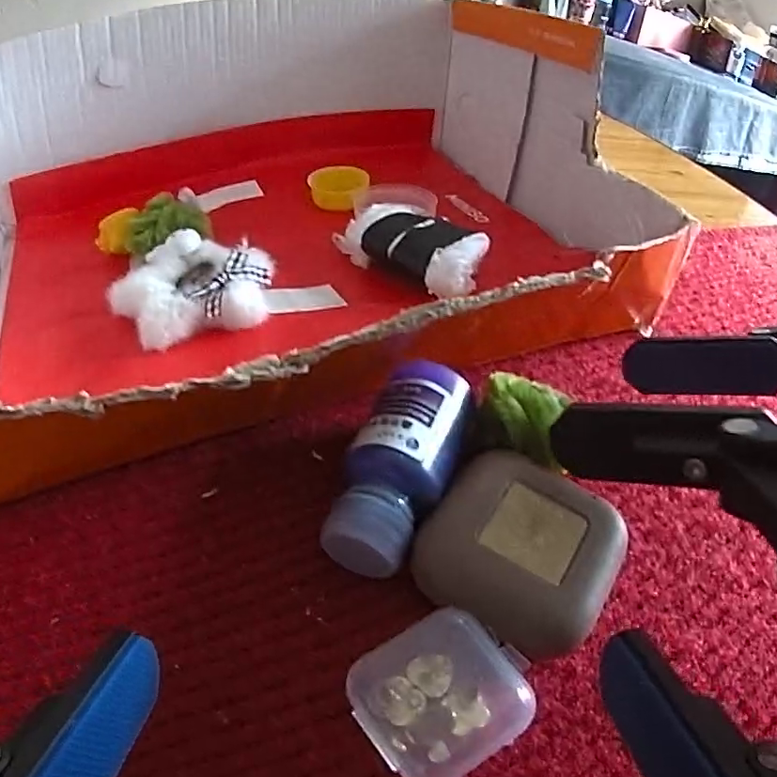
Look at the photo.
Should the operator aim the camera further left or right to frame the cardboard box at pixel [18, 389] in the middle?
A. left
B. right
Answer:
A
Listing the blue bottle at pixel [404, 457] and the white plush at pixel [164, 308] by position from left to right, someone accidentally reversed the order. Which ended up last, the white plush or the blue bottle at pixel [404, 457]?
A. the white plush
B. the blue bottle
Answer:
A
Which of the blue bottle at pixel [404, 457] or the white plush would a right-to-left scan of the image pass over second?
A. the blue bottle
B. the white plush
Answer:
B
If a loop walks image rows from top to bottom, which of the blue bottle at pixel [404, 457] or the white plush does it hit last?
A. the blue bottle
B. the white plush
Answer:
A
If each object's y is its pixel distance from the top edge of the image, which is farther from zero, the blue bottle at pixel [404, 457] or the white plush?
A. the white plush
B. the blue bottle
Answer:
B
